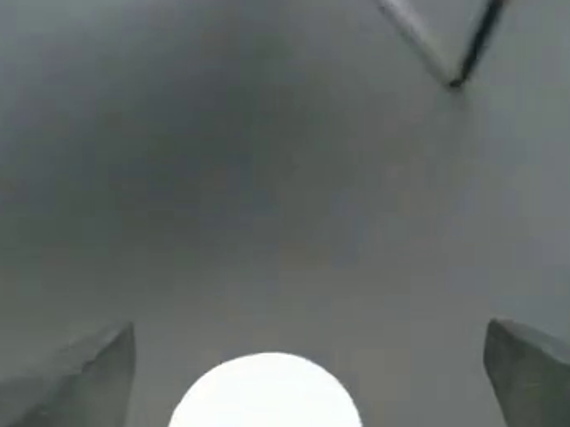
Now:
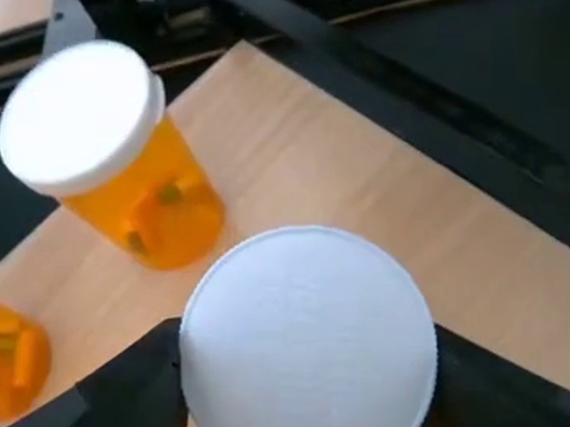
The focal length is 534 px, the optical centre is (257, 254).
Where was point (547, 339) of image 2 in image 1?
out of view
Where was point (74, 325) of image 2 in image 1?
out of view
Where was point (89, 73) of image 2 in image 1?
out of view
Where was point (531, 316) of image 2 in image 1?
out of view
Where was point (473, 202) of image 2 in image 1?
out of view
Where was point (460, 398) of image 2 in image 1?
on the gripper
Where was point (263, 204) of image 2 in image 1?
out of view
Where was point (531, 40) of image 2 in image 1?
out of view
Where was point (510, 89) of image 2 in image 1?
out of view
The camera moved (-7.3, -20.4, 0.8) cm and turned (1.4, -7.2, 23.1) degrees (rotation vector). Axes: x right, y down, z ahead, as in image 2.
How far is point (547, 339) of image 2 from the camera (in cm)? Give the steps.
Same point in image 1: out of view, so can't triangulate
Estimated depth: about 14.0 cm
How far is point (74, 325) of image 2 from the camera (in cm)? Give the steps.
Same point in image 1: out of view, so can't triangulate
Estimated depth: about 18.8 cm
